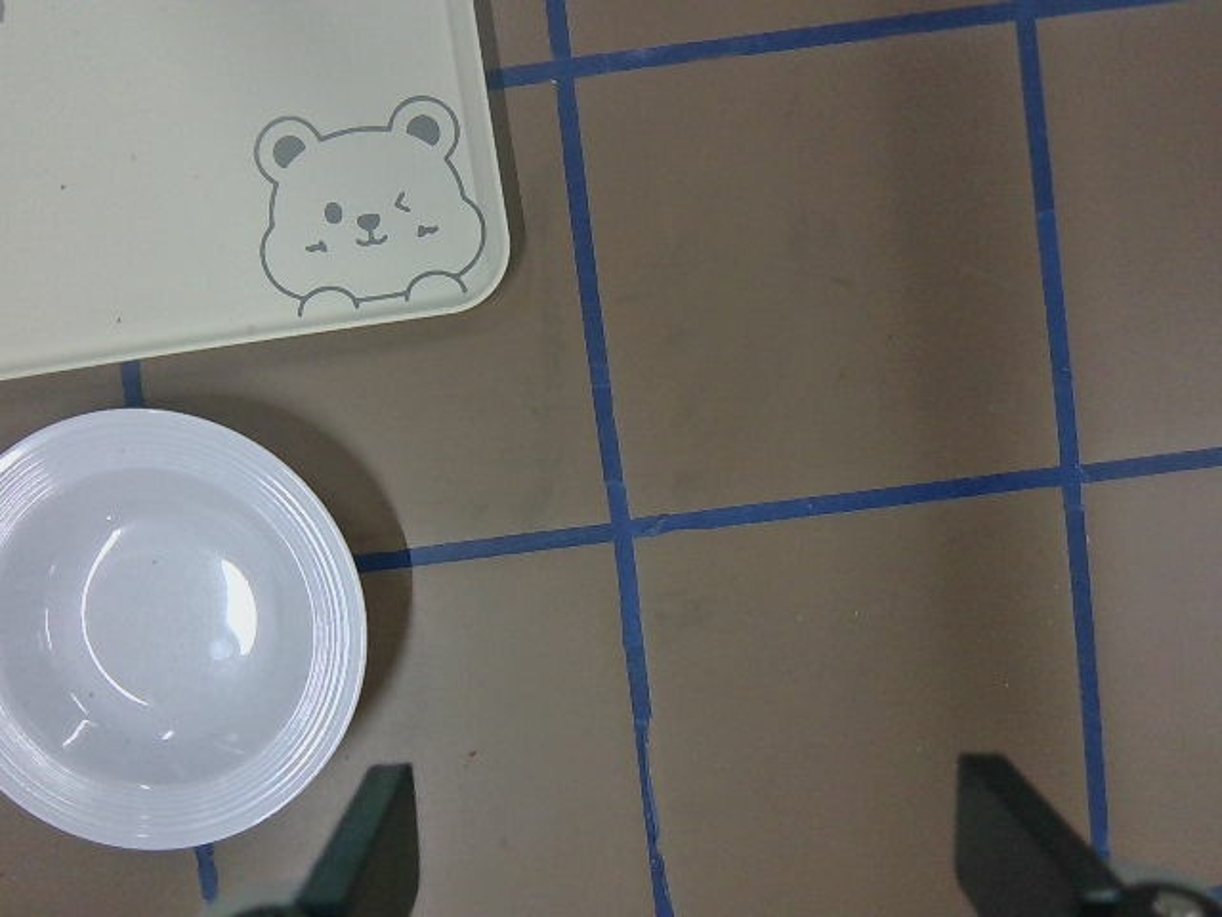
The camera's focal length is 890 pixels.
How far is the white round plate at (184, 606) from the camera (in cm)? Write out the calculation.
Actual span ≈ 22.3 cm
Opposite edges: (183, 415), (183, 847)
Span in pixels = 847 - 415 = 432 px
Depth = focal length · actual span / span in pixels = 890 · 22.3 / 432 = 45.9 cm
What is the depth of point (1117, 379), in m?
0.46
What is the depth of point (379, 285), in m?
0.46
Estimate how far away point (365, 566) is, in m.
0.47
